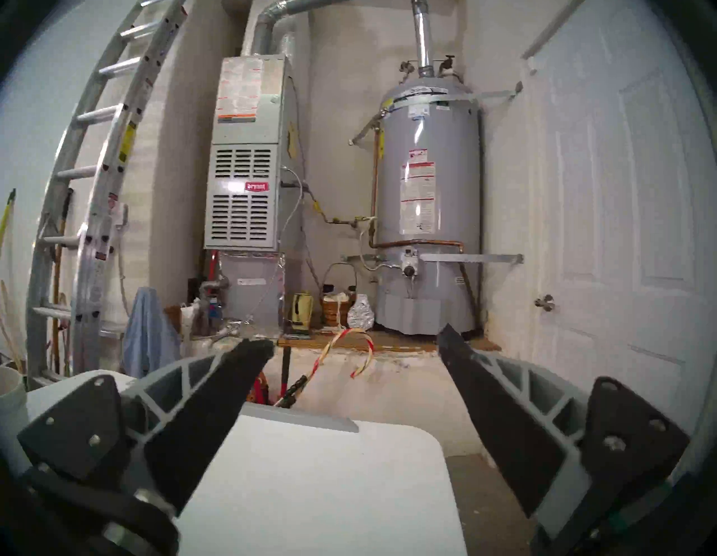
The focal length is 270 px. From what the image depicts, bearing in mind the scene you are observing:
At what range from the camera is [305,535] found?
0.199 m

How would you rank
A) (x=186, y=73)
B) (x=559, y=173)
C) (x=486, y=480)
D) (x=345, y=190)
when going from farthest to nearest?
(x=345, y=190) → (x=186, y=73) → (x=486, y=480) → (x=559, y=173)

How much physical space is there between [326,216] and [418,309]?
1.019 meters

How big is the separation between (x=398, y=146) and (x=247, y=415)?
150.2 centimetres

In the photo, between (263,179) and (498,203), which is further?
(498,203)

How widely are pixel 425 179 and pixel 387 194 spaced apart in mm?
238

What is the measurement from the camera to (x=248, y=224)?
4.152ft

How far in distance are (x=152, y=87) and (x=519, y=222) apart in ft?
6.256

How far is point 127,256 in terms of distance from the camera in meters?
1.226

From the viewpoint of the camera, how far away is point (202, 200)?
171.6 cm

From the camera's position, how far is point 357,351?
50.42 inches

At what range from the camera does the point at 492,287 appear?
4.871 feet

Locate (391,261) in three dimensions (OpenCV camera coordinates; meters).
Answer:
(0.207, -0.060, 1.492)

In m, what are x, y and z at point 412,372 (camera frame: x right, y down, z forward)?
(0.281, 0.483, 1.292)

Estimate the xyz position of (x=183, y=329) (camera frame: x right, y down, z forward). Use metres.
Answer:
(-0.853, 0.287, 1.287)

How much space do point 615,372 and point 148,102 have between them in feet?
7.554

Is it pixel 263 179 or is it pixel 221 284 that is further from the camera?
pixel 221 284

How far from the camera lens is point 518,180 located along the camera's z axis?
49.36 inches

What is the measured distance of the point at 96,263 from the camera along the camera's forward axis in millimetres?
916

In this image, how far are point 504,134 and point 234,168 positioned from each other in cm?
140.7

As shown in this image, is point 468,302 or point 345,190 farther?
point 345,190

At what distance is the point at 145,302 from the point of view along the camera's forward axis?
0.975 meters

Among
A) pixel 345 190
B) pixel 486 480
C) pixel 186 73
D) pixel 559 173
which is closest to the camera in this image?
pixel 559 173
